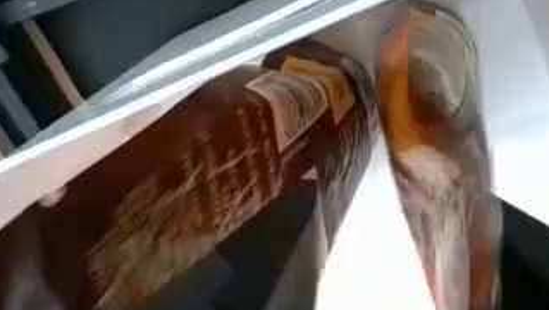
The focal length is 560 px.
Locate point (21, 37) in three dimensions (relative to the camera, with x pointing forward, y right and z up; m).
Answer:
(0.180, -0.079, 0.037)

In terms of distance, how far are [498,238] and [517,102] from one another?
0.100 m

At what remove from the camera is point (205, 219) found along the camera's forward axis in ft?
0.302

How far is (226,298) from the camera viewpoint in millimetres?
64

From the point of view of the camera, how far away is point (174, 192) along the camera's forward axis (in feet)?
0.292

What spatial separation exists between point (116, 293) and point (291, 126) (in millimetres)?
52

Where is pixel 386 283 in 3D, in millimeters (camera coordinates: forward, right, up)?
(216, 44, -49)

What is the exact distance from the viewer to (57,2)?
0.531 feet

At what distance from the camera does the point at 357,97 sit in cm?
15.3

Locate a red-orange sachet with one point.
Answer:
(437, 169)

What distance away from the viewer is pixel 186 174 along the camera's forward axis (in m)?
0.092

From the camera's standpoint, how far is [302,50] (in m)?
0.158

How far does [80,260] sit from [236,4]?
11.2 centimetres

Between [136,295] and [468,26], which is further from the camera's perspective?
[468,26]

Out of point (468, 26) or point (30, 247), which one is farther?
point (468, 26)

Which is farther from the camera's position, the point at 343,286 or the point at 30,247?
the point at 343,286

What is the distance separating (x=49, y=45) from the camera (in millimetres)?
188
